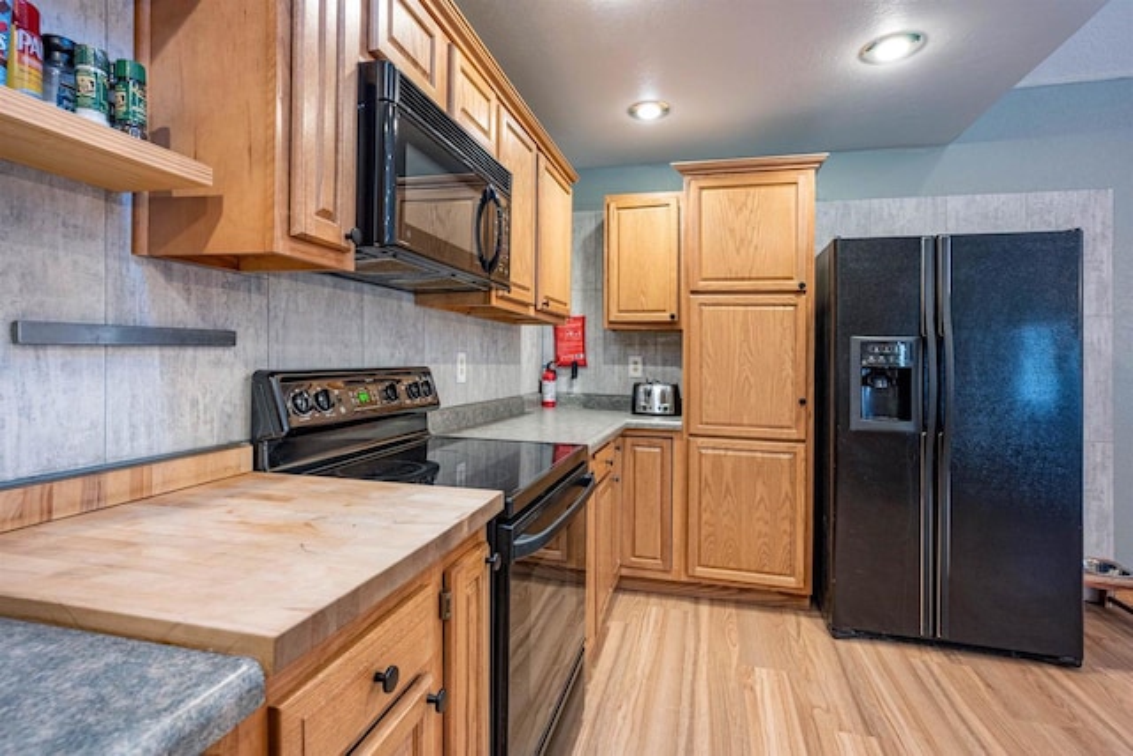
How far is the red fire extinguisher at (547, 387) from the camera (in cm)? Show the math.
Opposite edges: (548, 361), (548, 408)
Real span ≈ 27.3 cm
Span in the image = 408 - 361 = 47 px
Focal length ≈ 560 px
Distance = focal length × real span / span in the image = 560 × 27.3 / 47 = 325.3 cm
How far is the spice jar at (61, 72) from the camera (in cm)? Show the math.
Opposite edges: (59, 35), (59, 108)
Real span ≈ 10.5 cm
Span in the image = 108 - 35 = 73 px
Distance = focal length × real span / span in the image = 560 × 10.5 / 73 = 80.5 cm
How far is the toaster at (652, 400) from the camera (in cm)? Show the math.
Opposite edges: (631, 398), (680, 398)
Real span ≈ 27.1 cm
Span in the image = 680 - 631 = 49 px
Distance = focal length × real span / span in the image = 560 × 27.1 / 49 = 309.7 cm
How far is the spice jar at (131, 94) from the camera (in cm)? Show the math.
Opposite edges: (129, 59), (129, 135)
Real span ≈ 12.0 cm
Span in the image = 135 - 59 = 76 px
Distance = focal length × real span / span in the image = 560 × 12.0 / 76 = 88.4 cm
